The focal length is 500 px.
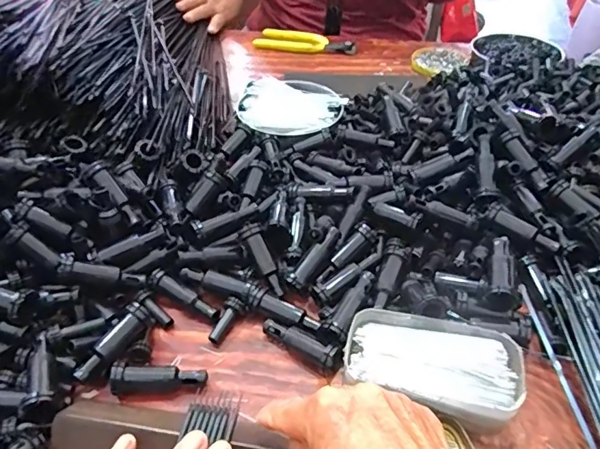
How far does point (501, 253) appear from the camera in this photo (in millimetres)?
416

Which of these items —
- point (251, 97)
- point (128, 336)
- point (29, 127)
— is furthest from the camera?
point (251, 97)

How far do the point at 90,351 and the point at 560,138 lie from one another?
0.48m

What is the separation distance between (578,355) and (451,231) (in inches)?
5.82

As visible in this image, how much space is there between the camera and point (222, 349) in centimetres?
39.6

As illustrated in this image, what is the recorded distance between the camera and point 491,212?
0.45m

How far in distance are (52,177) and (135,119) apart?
12.0 centimetres

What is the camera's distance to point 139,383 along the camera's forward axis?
0.36m

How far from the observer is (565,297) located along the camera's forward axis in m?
0.40

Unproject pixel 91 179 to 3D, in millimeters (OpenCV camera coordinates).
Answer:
(-185, -40, 445)

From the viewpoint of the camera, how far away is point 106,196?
42.7cm

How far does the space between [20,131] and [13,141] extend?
1.7 cm

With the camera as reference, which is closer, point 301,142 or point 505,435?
point 505,435

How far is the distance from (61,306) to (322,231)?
21.9 centimetres

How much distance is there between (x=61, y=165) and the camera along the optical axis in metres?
0.47

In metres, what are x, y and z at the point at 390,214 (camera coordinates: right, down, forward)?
(0.084, -0.009, 0.465)

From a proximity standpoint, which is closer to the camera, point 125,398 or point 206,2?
point 125,398

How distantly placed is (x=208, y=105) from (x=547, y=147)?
38.7 cm

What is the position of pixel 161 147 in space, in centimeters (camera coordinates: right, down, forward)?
(-14.1, -7.9, 51.0)

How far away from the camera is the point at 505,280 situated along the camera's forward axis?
15.44 inches

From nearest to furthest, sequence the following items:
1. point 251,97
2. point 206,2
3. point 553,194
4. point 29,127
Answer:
1. point 553,194
2. point 29,127
3. point 251,97
4. point 206,2

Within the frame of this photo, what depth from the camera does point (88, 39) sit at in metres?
0.60

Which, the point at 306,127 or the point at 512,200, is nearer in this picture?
the point at 512,200
